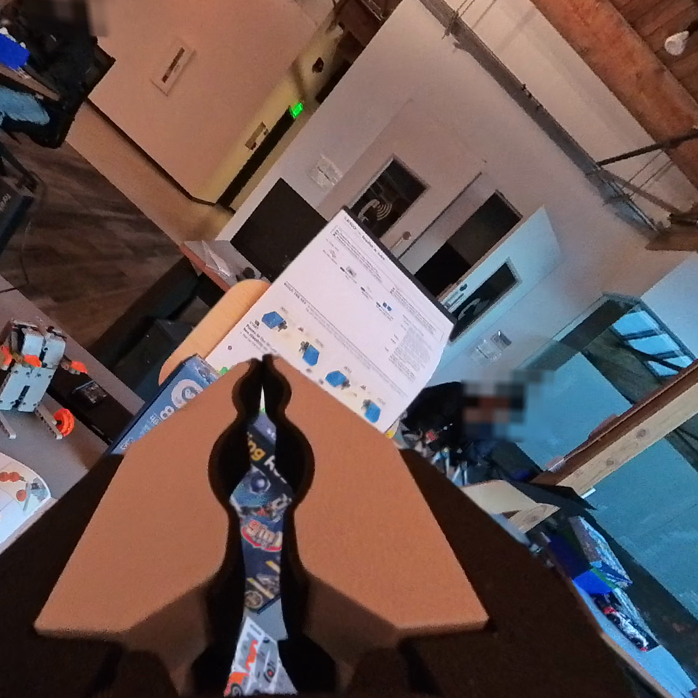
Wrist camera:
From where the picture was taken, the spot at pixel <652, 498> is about 479 centimetres away.
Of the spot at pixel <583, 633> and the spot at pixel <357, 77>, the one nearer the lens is the spot at pixel <583, 633>.
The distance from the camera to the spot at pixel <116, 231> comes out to 367 centimetres.
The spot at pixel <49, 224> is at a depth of 283 centimetres.
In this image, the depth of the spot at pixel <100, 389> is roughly 74 centimetres.
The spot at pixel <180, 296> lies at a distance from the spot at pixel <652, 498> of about 477 centimetres.
